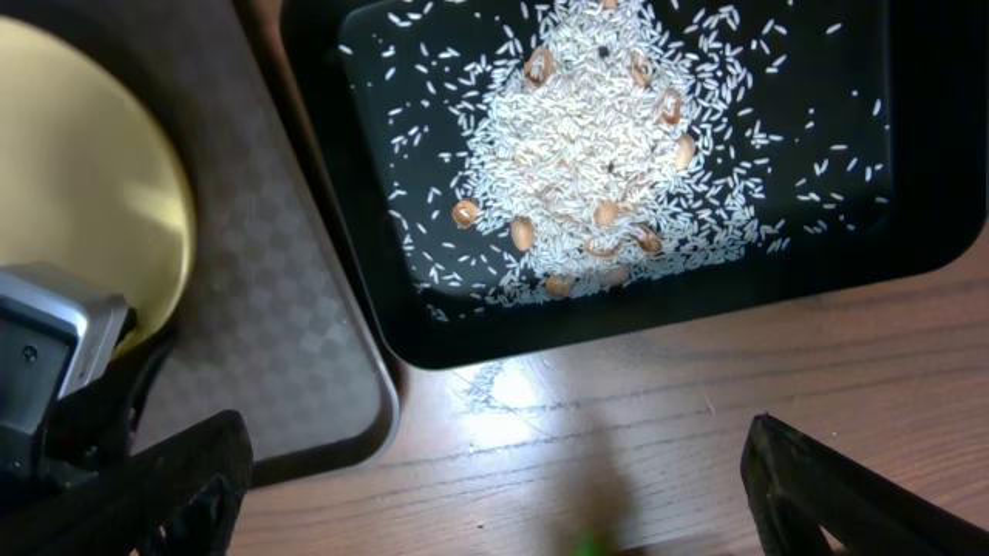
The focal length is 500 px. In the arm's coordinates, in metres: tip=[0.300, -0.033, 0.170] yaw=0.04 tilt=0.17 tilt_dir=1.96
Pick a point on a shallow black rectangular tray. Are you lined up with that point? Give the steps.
Shallow black rectangular tray: at (924, 44)
Going straight down, the gripper lands at: (511, 252)
Error right in the image: about 0.176 m
Error up in the image: about 0.098 m
Image right, in the arm's axes = (cos(yaw), sin(yaw)) = (cos(0.04), sin(0.04)) = (0.999, 0.040)
Image up, in the arm's axes = (-sin(yaw), cos(yaw)) = (-0.040, 0.999)
Move = error right * image right + error up * image up = 0.176 * (0.999, 0.040) + 0.098 * (-0.040, 0.999) = (0.172, 0.105) m
Goal = tip + move = (0.300, -0.033) + (0.172, 0.105) = (0.472, 0.072) m
Distance to move = sqrt(0.172^2 + 0.105^2) = 0.202 m
Lined up (within 0.02 m)? 0.202 >= 0.02, so no
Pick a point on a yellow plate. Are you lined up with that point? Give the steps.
Yellow plate: at (98, 216)
Going straight down, the gripper lands at: (511, 252)
Error right in the image: about -0.235 m
Error up in the image: about 0.016 m
Image right, in the arm's axes = (cos(yaw), sin(yaw)) = (cos(0.04), sin(0.04)) = (0.999, 0.040)
Image up, in the arm's axes = (-sin(yaw), cos(yaw)) = (-0.040, 0.999)
Move = error right * image right + error up * image up = -0.235 * (0.999, 0.040) + 0.016 * (-0.040, 0.999) = (-0.235, 0.007) m
Goal = tip + move = (0.300, -0.033) + (-0.235, 0.007) = (0.065, -0.026) m
Distance to move = sqrt((-0.235)^2 + 0.007^2) = 0.235 m
Lined up (within 0.02 m)? 0.235 >= 0.02, so no
